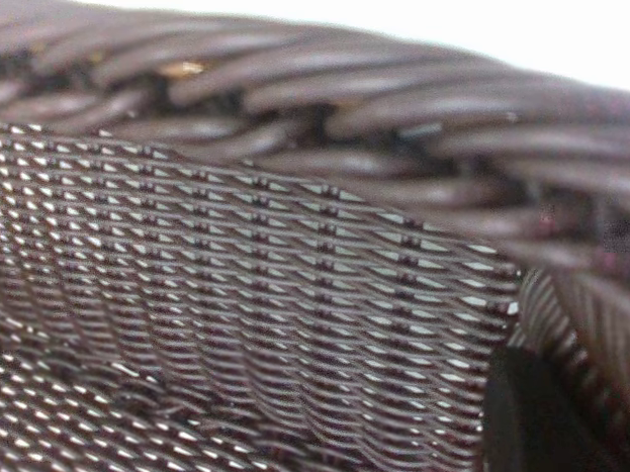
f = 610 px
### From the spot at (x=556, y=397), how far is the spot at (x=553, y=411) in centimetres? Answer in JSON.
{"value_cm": 0.5}

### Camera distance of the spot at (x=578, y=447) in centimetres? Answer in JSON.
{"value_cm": 9.0}

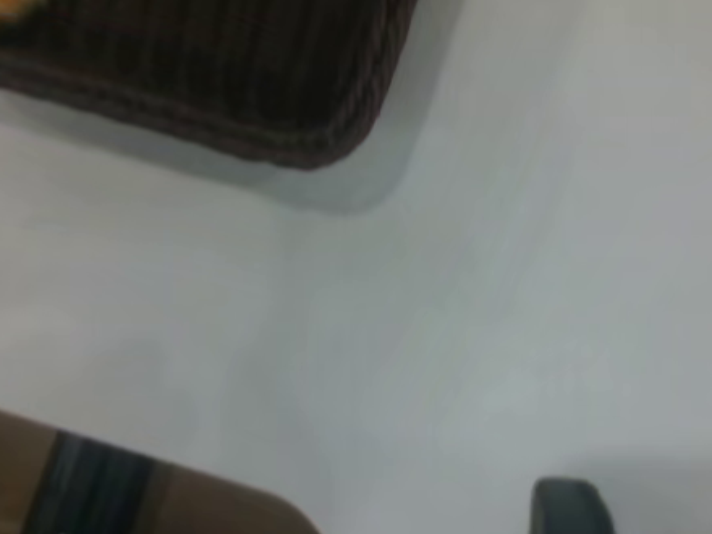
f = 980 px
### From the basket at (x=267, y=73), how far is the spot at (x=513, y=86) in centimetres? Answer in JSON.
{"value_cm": 13.4}

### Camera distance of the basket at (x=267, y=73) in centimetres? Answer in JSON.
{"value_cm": 54.3}

